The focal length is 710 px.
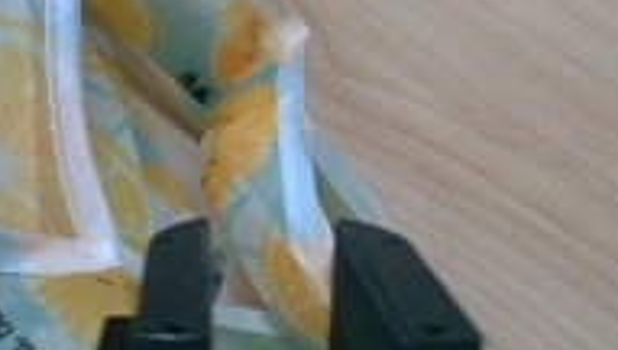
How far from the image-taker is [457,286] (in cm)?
20.8

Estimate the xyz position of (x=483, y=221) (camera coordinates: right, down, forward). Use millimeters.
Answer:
(52, 15, 220)

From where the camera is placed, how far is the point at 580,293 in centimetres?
20.9

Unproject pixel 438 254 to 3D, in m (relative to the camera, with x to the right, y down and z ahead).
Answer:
(0.037, 0.024, 0.214)

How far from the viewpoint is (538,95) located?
24.7 centimetres

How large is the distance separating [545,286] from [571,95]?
71mm

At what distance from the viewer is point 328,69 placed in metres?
0.25

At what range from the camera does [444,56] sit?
0.838 feet

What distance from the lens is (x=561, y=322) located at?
0.20 metres

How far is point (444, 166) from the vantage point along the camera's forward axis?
231 millimetres

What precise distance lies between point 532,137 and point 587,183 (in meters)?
0.02

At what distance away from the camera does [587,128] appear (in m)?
0.24

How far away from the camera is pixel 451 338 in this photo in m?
0.07

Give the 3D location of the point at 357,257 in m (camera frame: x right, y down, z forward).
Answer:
(0.006, 0.011, 0.091)

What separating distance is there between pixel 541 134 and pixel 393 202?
0.179ft
